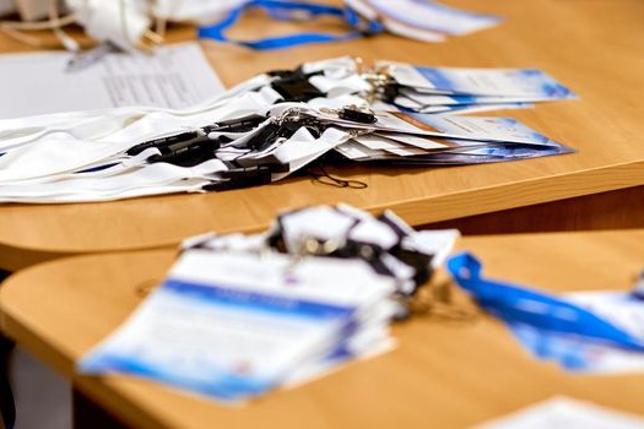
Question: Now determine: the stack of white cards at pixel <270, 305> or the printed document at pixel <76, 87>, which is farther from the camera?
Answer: the printed document

